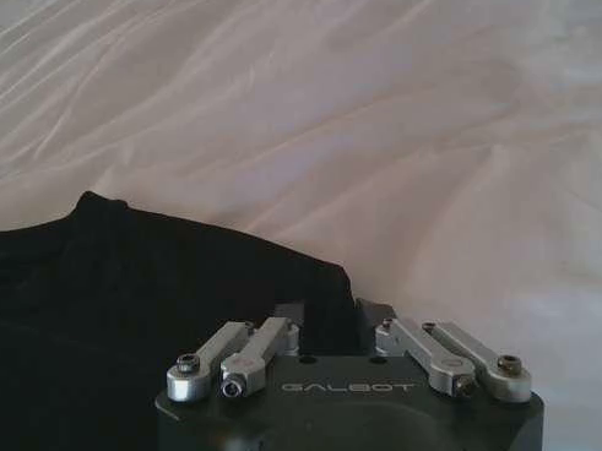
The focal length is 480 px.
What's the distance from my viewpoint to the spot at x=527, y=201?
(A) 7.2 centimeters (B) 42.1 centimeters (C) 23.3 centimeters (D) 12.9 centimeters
C
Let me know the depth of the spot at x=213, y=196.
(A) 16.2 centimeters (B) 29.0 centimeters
B
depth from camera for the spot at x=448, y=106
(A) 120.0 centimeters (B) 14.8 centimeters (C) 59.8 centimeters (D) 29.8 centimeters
D
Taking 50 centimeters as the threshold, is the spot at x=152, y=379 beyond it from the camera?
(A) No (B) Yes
A
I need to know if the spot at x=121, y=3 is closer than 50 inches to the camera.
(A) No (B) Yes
B
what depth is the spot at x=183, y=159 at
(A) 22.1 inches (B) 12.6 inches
B
